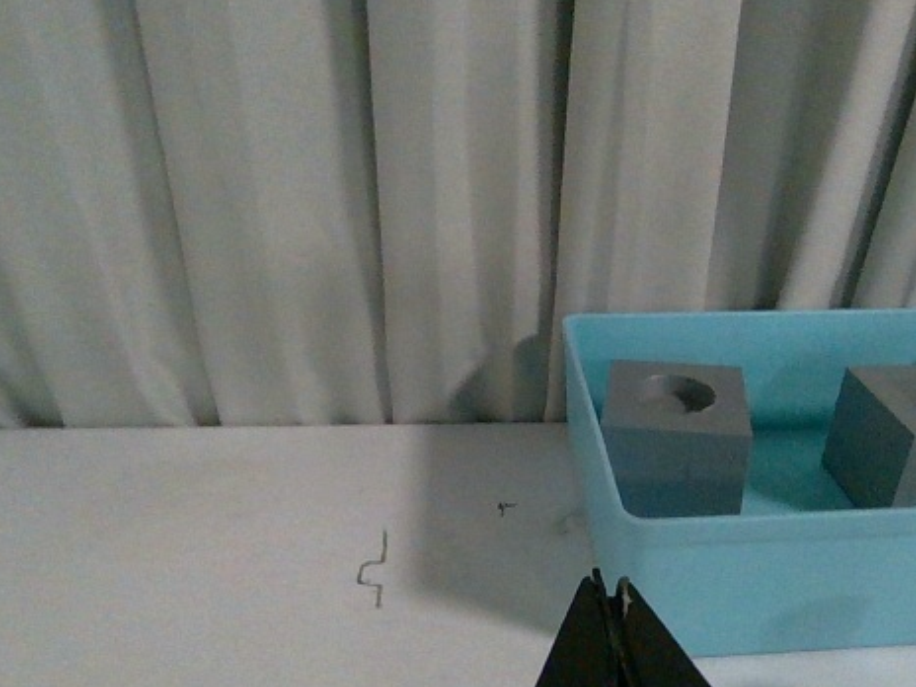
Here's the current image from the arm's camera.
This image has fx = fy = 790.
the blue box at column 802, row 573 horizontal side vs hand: right
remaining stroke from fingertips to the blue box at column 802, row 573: 0.223 m
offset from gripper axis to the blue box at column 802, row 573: 0.133 m right, 0.194 m down
